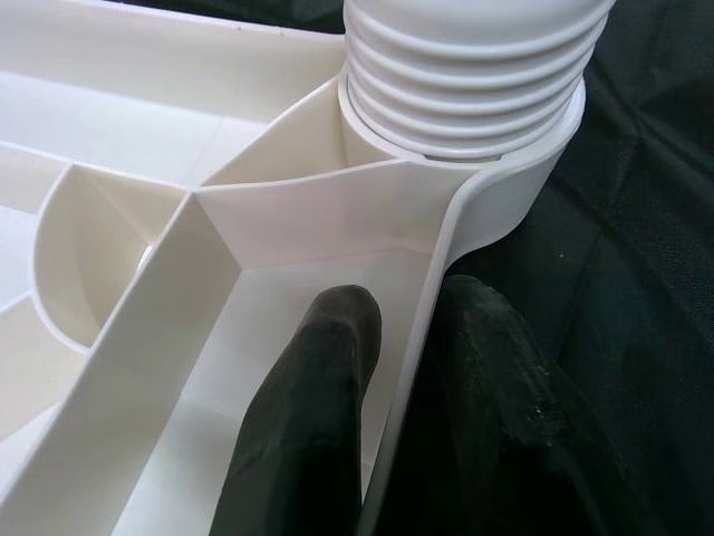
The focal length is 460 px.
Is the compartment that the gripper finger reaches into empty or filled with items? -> Apart from the gripper finger, it looks empty.
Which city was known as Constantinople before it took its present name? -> Istanbul
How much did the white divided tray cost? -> I can't tell what the tray cost from the photo.
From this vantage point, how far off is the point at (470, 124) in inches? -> 3.7 in.
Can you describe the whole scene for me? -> Two dark gripper fingers straddle the thin wall of a white divided tray, with one finger inside a compartment and the other outside. A white ridged cylindrical object sits in a rounded holder at the tray's corner. A dark, creased surface lies beside the tray.
